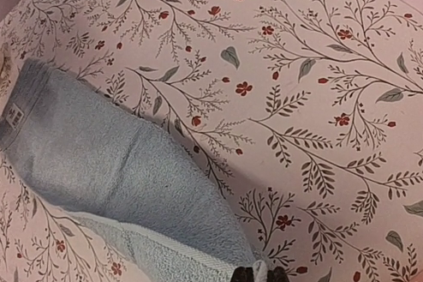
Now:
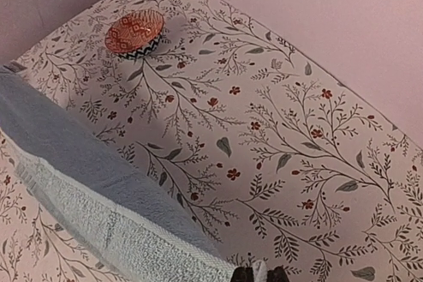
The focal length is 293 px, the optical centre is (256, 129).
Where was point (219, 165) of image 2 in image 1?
[225, 80]
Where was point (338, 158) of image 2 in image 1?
[375, 61]
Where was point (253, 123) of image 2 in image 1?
[264, 28]
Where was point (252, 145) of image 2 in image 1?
[265, 52]
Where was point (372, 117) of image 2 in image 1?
[409, 16]
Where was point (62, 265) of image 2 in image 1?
[51, 224]
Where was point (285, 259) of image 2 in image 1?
[318, 193]
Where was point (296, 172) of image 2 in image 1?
[324, 80]
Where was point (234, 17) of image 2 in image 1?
out of view
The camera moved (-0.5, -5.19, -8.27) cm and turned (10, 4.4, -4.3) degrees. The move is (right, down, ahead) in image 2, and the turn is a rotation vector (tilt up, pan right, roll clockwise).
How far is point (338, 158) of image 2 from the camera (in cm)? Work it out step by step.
Same point in image 1: (375, 61)
Lens distortion: too large to triangulate
Depth ~ 39.6 cm
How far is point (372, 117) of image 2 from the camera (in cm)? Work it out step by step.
Same point in image 1: (409, 16)
Lens distortion: too large to triangulate
Depth ~ 42.6 cm
